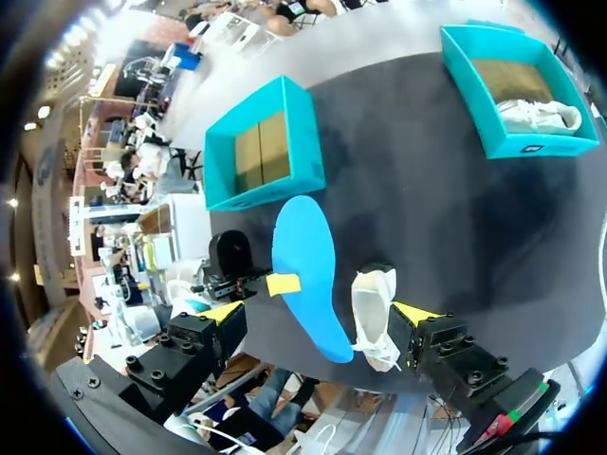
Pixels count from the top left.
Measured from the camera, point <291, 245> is twenty-five centimetres away.
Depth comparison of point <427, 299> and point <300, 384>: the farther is point <300, 384>.
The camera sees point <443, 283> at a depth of thirty-eight centimetres.
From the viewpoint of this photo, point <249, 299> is seventy-one centimetres away.
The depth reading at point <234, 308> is nine centimetres.
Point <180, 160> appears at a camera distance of one hundred seventy-seven centimetres.
